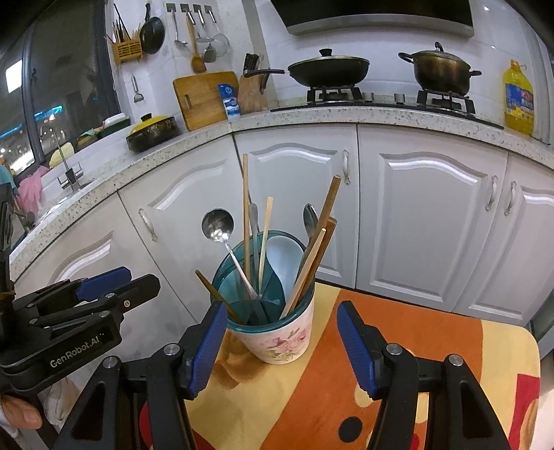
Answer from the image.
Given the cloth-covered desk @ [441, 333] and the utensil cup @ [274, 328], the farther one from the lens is the cloth-covered desk.
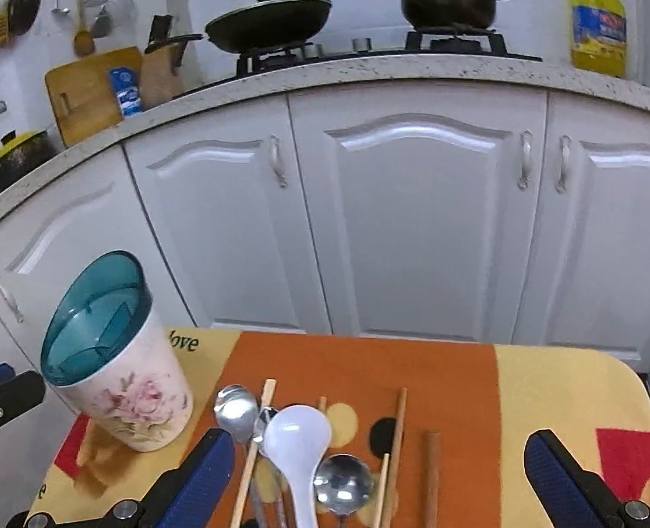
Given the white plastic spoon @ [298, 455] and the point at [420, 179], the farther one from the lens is the point at [420, 179].
